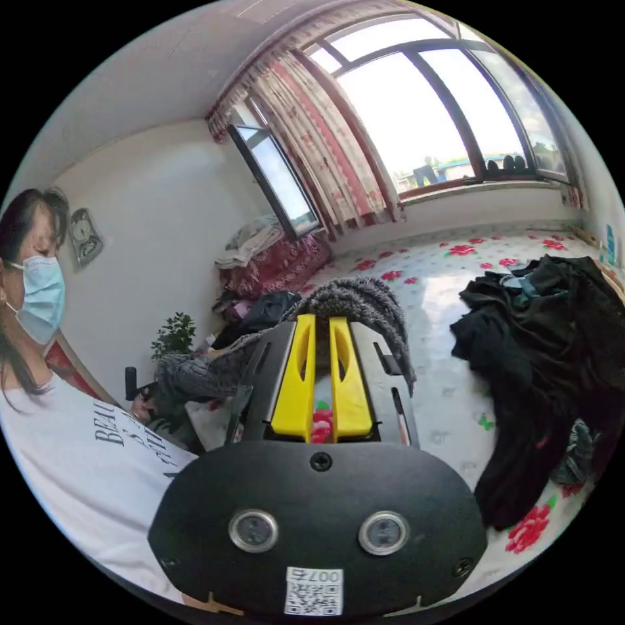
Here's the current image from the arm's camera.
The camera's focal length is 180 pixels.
What's the range from the camera to the spot at pixel [286, 209]?
about 205 cm
Let me know the depth of the spot at pixel [160, 349].
about 128 cm
I'm trying to figure out if the spot at pixel [453, 301] or the spot at pixel [461, 215] is closer to the camera. Which?
the spot at pixel [453, 301]
Is the spot at pixel [172, 208] nearer to the point the photo was taken from than the spot at pixel [205, 202]? (Y/N)
Y
What depth would a depth sensor at the camera report for the spot at pixel [283, 274]?
about 202 cm
The spot at pixel [283, 274] is how far from the spot at pixel [461, 215]?
about 202 cm
